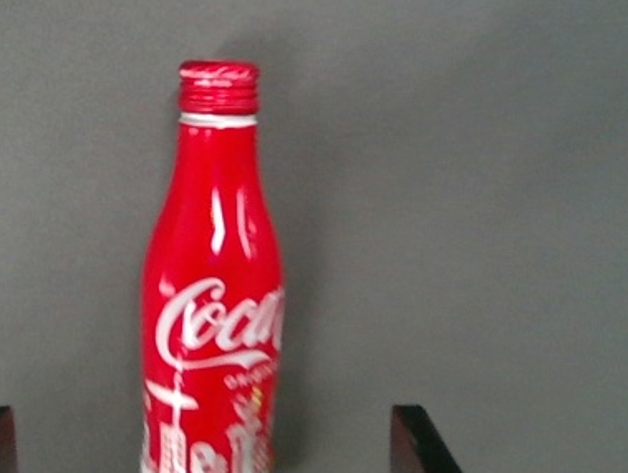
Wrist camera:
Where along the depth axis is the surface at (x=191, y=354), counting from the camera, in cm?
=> The range from the camera to the surface at (x=191, y=354) is 19.7 centimetres.
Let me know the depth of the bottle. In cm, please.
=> The camera sees the bottle at a depth of 19.5 centimetres.
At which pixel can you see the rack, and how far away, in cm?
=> There isn't a rack in this view.
